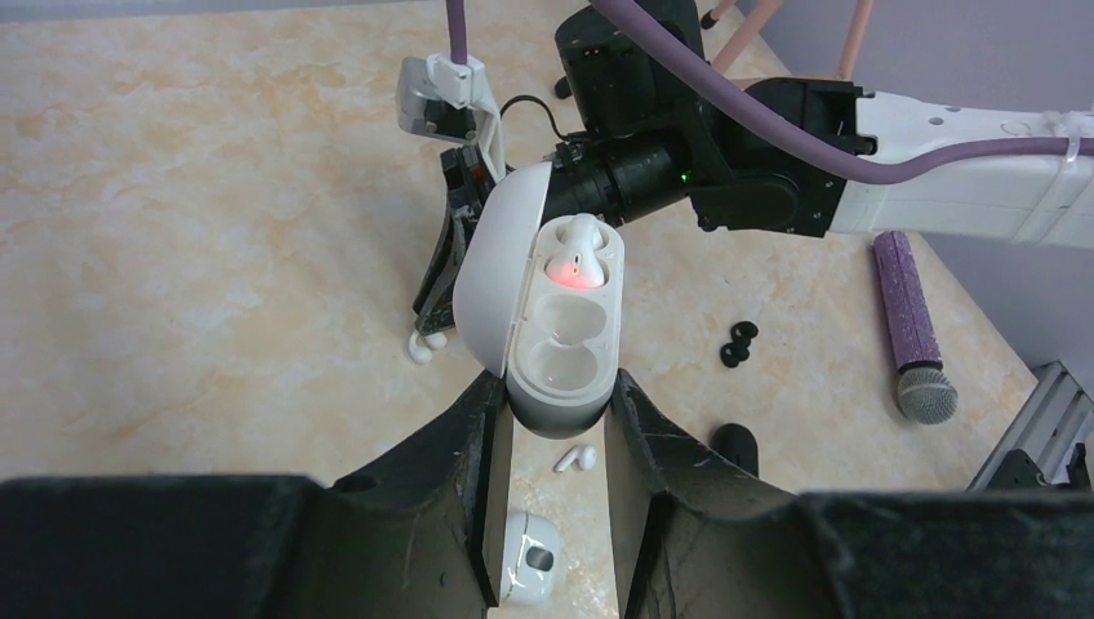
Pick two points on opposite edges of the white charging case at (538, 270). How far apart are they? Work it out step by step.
True span ≈ 6.5 cm
Edge pixels: (532, 430), (543, 162)
Span in pixels = √((543 − 532)² + (430 − 162)²) = 268 px
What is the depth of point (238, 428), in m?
0.33
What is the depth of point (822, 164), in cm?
23.3
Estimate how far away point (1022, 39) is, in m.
0.64
